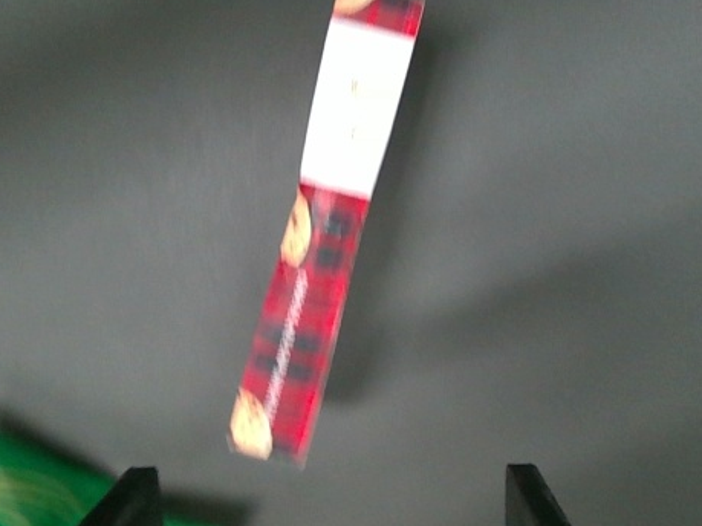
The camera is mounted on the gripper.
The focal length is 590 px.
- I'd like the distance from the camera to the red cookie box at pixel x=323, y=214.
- Approximately 0.261 m
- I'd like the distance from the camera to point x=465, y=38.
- Approximately 0.312 m
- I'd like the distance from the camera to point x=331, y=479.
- Approximately 0.360 m
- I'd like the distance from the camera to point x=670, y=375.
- Approximately 0.333 m
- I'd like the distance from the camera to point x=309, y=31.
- Approximately 0.320 m
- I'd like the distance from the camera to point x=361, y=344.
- Approximately 0.345 m
